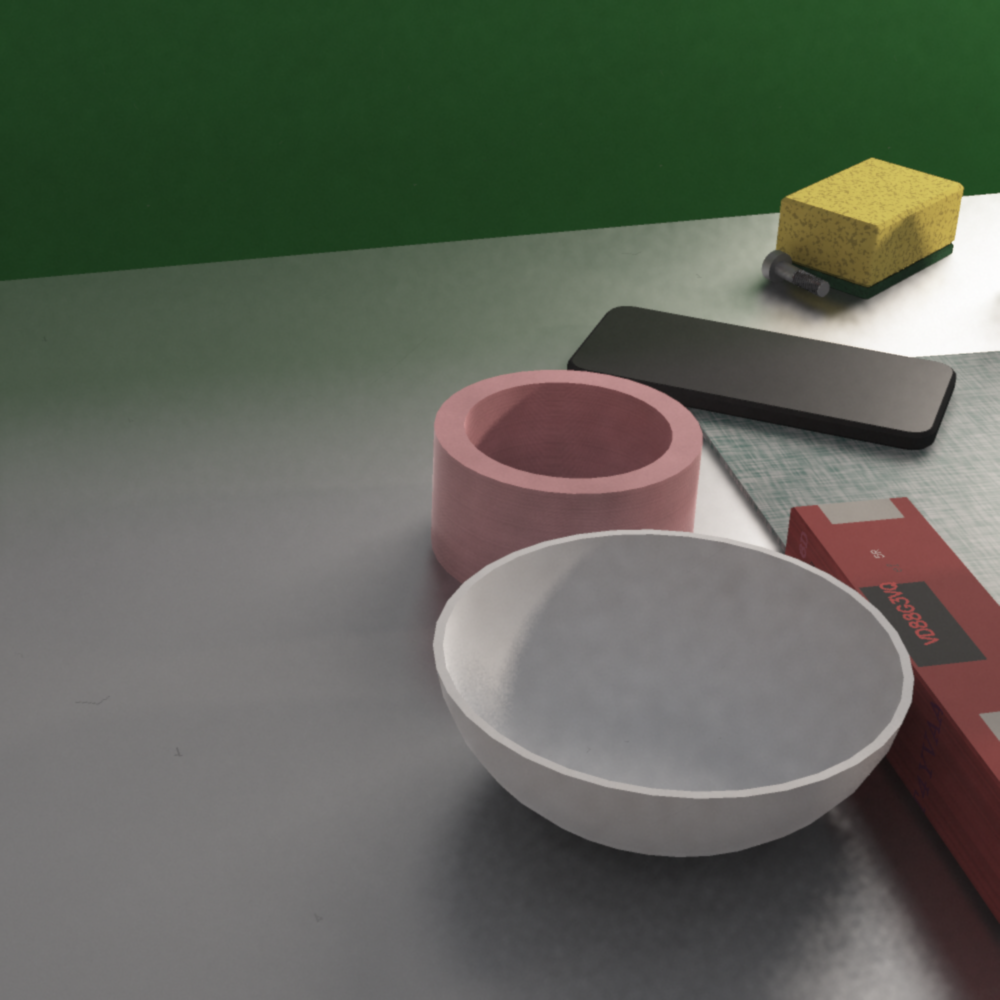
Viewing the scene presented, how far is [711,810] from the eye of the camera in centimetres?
54.3

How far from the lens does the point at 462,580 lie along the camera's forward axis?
0.723 metres

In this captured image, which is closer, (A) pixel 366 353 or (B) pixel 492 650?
(B) pixel 492 650

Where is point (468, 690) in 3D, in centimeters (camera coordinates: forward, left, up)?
(61.7, 1.0, -5.9)

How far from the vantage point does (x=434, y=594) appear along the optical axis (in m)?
0.716

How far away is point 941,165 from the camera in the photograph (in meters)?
1.234

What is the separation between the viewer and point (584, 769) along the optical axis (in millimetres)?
623

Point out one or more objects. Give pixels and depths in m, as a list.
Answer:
- bowl (671,687): 0.658 m
- phone (773,376): 0.860 m

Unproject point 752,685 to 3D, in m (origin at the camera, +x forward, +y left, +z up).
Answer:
(0.652, -0.082, -0.060)

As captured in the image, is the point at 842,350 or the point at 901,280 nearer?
the point at 842,350

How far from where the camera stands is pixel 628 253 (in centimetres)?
100.4

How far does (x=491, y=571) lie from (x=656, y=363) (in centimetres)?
25.3

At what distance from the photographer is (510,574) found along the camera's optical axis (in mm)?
644

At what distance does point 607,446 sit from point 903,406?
14.7 centimetres

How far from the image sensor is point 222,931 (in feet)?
1.830

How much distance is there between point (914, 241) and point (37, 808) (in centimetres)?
55.5

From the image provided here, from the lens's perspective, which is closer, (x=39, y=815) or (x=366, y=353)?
(x=39, y=815)

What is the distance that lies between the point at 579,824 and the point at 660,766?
7.0cm
